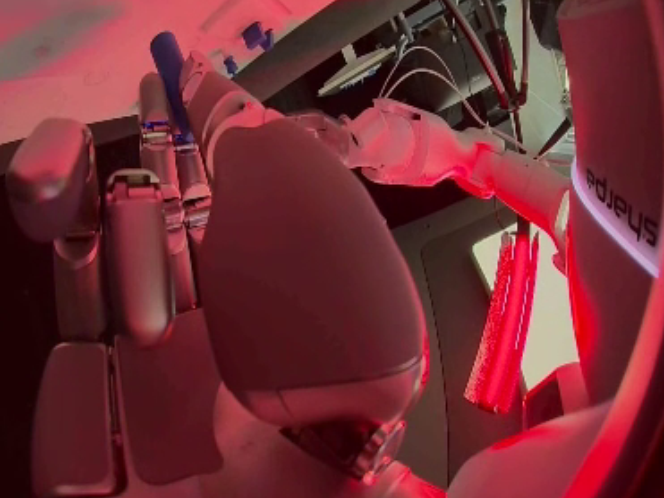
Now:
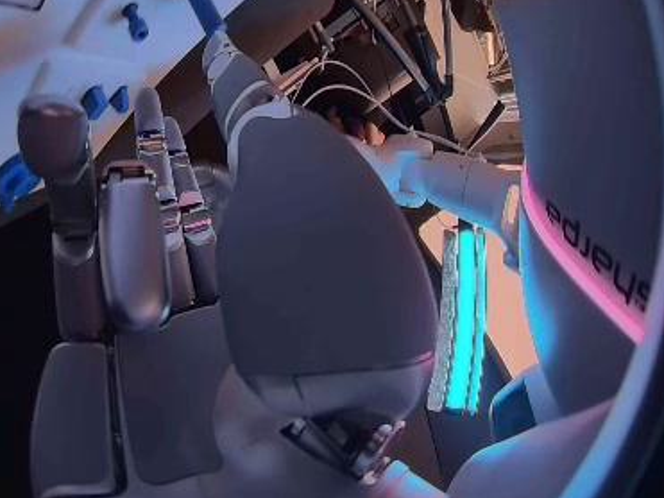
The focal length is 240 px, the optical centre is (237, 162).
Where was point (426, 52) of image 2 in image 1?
[505, 58]
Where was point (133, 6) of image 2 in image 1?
out of view
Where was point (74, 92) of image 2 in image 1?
[242, 23]
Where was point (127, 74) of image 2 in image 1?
[281, 19]
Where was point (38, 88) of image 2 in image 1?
[219, 14]
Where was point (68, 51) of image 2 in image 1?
out of view
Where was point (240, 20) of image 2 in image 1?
out of view
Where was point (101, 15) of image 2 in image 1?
out of view
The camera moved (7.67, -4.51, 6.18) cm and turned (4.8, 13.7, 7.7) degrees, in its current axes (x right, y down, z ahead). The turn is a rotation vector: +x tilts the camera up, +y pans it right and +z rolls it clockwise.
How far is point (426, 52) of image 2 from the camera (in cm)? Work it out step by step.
In image 1: (505, 58)
Lens distortion: too large to triangulate
Estimated depth ≈ 52.5 cm
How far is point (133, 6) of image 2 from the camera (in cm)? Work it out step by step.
In image 1: out of view, so can't triangulate
Estimated depth ≈ 14.7 cm
